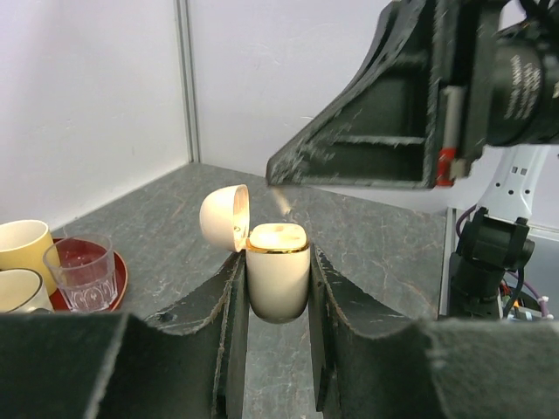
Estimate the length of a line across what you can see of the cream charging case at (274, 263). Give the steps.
Physical size ≈ 5.0 cm
Opposite edges: (224, 188), (304, 308)
Apparent size = √((304 − 224)² + (308 − 188)²) = 144 px
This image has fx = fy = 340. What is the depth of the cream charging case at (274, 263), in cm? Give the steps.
Depth = focal length × physical size ÷ apparent size = 340 × 5.0 ÷ 144 = 11.8 cm
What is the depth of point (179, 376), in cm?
5.3
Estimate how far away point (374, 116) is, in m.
0.174
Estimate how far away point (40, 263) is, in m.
0.457
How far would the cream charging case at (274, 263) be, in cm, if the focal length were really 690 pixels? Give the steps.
Depth = focal length × physical size ÷ apparent size = 690 × 5.0 ÷ 144 = 24.0 cm
